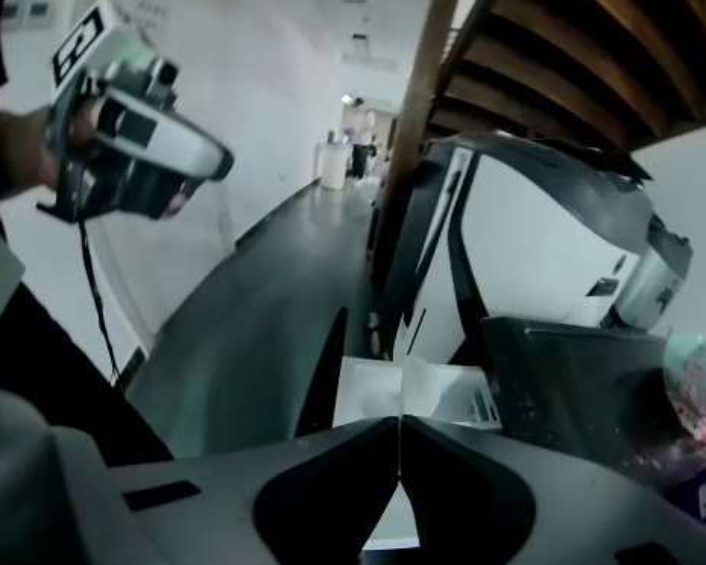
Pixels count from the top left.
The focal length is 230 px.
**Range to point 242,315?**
~1.36 metres

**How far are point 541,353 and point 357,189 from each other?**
~4.49 metres

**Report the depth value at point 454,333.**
~0.51 metres

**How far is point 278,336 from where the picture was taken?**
~1.26 metres

